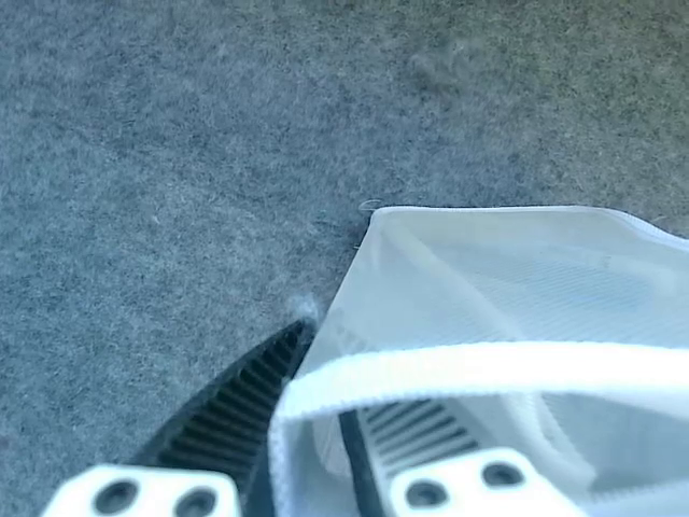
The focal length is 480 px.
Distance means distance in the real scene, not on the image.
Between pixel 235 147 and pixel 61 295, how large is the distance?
0.412 ft

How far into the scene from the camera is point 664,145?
0.30 m

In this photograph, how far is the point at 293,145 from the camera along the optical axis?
11.23 inches

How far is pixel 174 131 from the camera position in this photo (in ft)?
0.93

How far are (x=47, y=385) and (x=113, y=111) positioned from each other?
15.6 cm

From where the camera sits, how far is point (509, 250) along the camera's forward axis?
0.27 meters

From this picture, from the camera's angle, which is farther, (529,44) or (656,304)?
(529,44)

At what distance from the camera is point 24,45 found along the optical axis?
286 millimetres

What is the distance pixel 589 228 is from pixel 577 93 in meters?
0.09

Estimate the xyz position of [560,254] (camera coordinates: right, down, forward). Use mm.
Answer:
(120, -3, 270)

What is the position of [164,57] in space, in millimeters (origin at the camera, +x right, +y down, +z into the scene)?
(-106, -119, 289)

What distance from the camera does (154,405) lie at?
26.0 cm

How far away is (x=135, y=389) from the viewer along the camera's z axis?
0.26 meters

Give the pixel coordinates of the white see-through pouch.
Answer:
(517, 292)

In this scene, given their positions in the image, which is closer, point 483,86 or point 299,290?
point 299,290

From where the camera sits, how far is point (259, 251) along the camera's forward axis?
0.28m

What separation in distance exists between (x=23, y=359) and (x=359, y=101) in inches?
9.25
